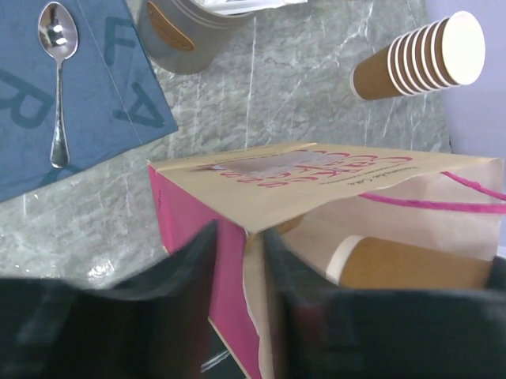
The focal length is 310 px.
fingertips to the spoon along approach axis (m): 0.251
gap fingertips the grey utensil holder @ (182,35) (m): 0.233
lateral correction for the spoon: left
